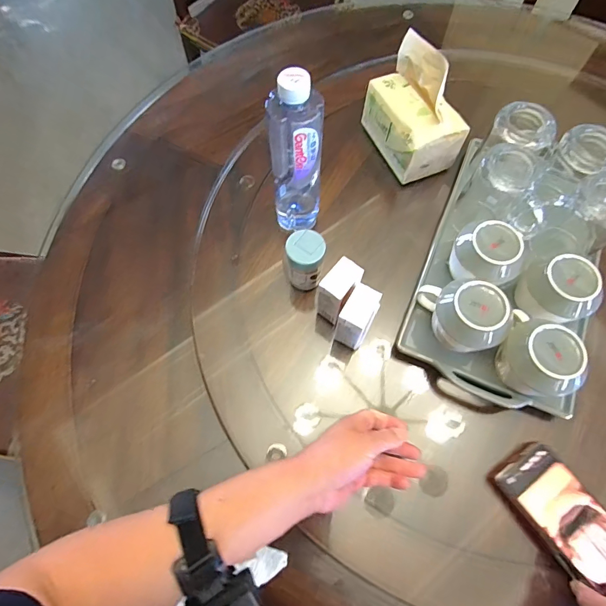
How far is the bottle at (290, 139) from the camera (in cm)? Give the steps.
Edges: (293, 66), (293, 231)
Physical size: about 20.6 cm
Size in the image = 231 - 66 = 165 px
Focal length: about 390 px
Distance from the camera = focal length * physical size / size in the image = 390 * 20.6 / 165 = 48.7 cm
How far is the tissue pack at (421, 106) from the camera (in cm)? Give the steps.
Edges: (410, 28), (401, 184)
Physical size: about 23.4 cm
Size in the image = sqrt((410 - 401)^2 + (184 - 28)^2) = 156 px
Distance from the camera = focal length * physical size / size in the image = 390 * 23.4 / 156 = 58.5 cm
